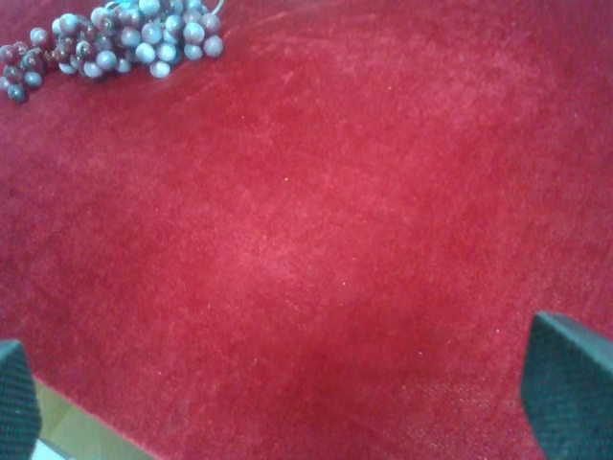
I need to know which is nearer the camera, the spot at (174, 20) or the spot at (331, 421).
The spot at (331, 421)

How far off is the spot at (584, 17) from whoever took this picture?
Around 17.7 in

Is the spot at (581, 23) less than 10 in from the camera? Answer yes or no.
No

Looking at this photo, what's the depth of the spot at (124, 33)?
Around 21.7 in

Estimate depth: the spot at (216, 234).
Around 17.7 in

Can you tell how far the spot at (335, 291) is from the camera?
Around 15.7 in

